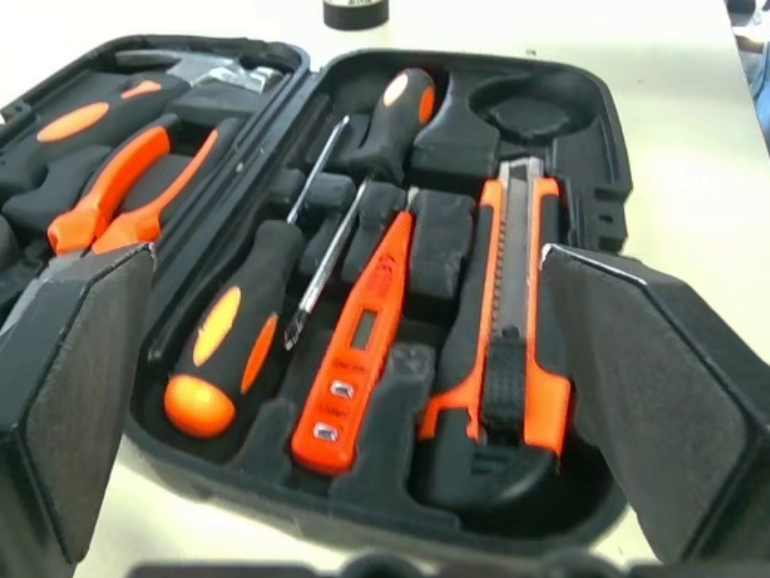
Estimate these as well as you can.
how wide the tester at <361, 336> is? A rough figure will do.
2 centimetres
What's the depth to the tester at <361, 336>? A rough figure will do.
18 centimetres
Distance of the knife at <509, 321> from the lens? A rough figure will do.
18 centimetres
